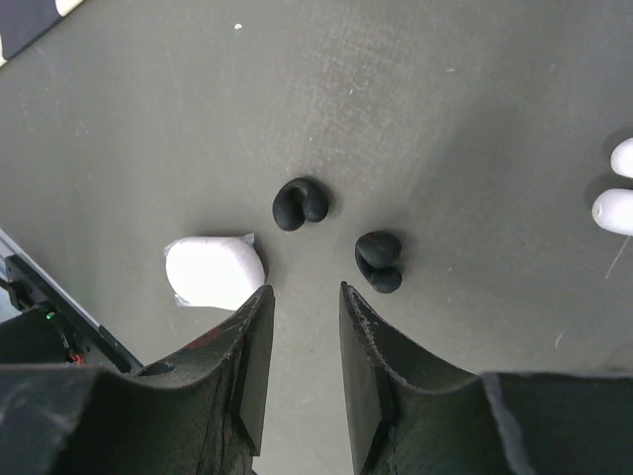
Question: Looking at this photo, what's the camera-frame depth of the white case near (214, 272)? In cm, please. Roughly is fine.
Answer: Roughly 21 cm.

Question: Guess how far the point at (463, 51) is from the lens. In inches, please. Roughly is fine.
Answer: 5 in.

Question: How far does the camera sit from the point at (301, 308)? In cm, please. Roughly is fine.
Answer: It's roughly 21 cm from the lens.

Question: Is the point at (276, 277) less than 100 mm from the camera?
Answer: No.

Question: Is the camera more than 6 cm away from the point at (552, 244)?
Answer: Yes.

